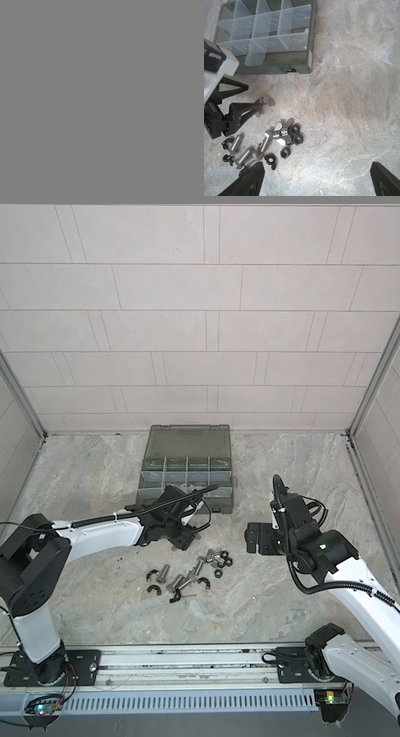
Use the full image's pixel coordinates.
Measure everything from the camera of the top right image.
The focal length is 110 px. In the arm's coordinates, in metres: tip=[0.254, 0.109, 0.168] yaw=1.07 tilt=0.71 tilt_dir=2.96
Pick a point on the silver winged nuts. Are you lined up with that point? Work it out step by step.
Silver winged nuts: at (282, 134)
Going straight down, the gripper lands at: (334, 144)
Gap right in the picture ≈ -0.121 m
Gap up in the picture ≈ 0.021 m
Picture right, in the arm's axes = (cos(yaw), sin(yaw)) = (cos(1.07), sin(1.07)) = (0.480, 0.877)
Picture up, in the arm's axes = (-sin(yaw), cos(yaw)) = (-0.877, 0.480)
Move = gap right × picture right + gap up × picture up = -0.121 × (0.480, 0.877) + 0.021 × (-0.877, 0.480) = (-0.076, -0.096) m
Target = tip + move = (0.254, 0.109) + (-0.076, -0.096) = (0.178, 0.013) m
Distance to move = √((-0.076)² + (-0.096)²) = 0.122 m
Lined up (within 0.02 m)? 0.122 ≥ 0.02, so no
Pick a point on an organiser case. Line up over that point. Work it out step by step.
Organiser case: at (301, 68)
Going straight down, the gripper lands at: (334, 144)
Gap right in the picture ≈ -0.062 m
Gap up in the picture ≈ 0.155 m
Picture right, in the arm's axes = (cos(yaw), sin(yaw)) = (cos(1.07), sin(1.07)) = (0.480, 0.877)
Picture up, in the arm's axes = (-sin(yaw), cos(yaw)) = (-0.877, 0.480)
Move = gap right × picture right + gap up × picture up = -0.062 × (0.480, 0.877) + 0.155 × (-0.877, 0.480) = (-0.166, 0.020) m
Target = tip + move = (0.254, 0.109) + (-0.166, 0.020) = (0.088, 0.129) m
Distance to move = √((-0.166)² + 0.020²) = 0.167 m
Already lined up (within 0.02 m)? 0.167 ≥ 0.02, so no
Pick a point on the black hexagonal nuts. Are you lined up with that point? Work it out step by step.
Black hexagonal nuts: at (295, 130)
Going straight down, the gripper lands at: (334, 144)
Gap right in the picture ≈ -0.095 m
Gap up in the picture ≈ 0.029 m
Picture right, in the arm's axes = (cos(yaw), sin(yaw)) = (cos(1.07), sin(1.07)) = (0.480, 0.877)
Picture up, in the arm's axes = (-sin(yaw), cos(yaw)) = (-0.877, 0.480)
Move = gap right × picture right + gap up × picture up = -0.095 × (0.480, 0.877) + 0.029 × (-0.877, 0.480) = (-0.071, -0.069) m
Target = tip + move = (0.254, 0.109) + (-0.071, -0.069) = (0.183, 0.040) m
Distance to move = √((-0.071)² + (-0.069)²) = 0.099 m
Lined up (within 0.02 m)? 0.099 ≥ 0.02, so no
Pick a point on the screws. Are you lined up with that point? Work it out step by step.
Screws: at (236, 142)
Going straight down, the gripper lands at: (334, 144)
Gap right in the picture ≈ -0.259 m
Gap up in the picture ≈ 0.001 m
Picture right, in the arm's axes = (cos(yaw), sin(yaw)) = (cos(1.07), sin(1.07)) = (0.480, 0.877)
Picture up, in the arm's axes = (-sin(yaw), cos(yaw)) = (-0.877, 0.480)
Move = gap right × picture right + gap up × picture up = -0.259 × (0.480, 0.877) + 0.001 × (-0.877, 0.480) = (-0.125, -0.227) m
Target = tip + move = (0.254, 0.109) + (-0.125, -0.227) = (0.129, -0.118) m
Distance to move = √((-0.125)² + (-0.227)²) = 0.259 m
Lined up (within 0.02 m)? 0.259 ≥ 0.02, so no
